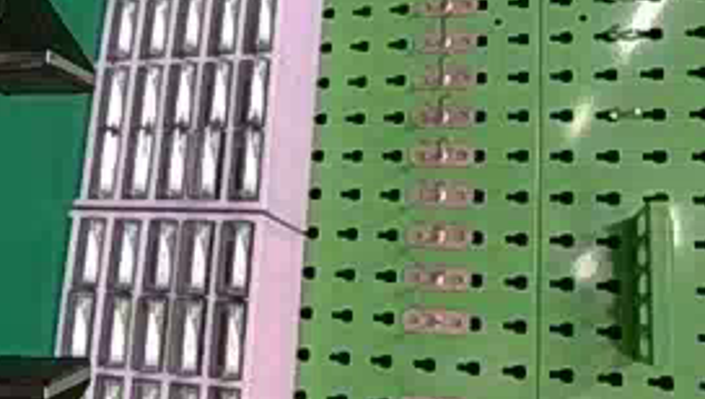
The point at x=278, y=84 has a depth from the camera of 59.9 cm.
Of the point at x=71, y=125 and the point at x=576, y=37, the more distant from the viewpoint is the point at x=576, y=37.
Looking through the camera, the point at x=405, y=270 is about 66.9 cm away.
